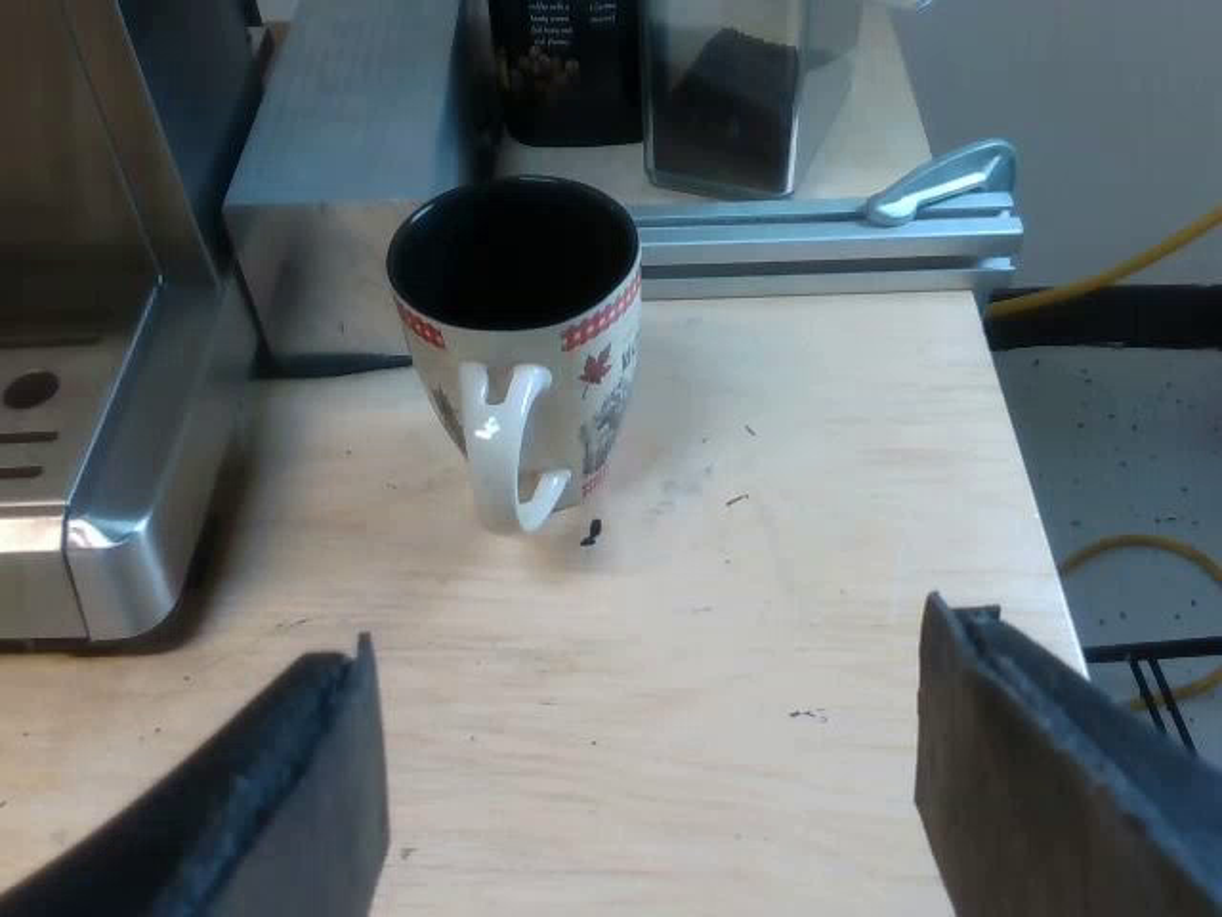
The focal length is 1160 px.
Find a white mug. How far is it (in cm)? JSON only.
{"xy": [518, 335], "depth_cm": 34.5}
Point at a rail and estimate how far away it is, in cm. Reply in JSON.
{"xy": [823, 230], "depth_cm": 50.0}
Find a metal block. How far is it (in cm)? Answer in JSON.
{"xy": [356, 134], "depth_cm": 45.8}
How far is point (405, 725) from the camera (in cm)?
37.9
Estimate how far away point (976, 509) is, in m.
0.43
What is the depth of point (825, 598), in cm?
40.7
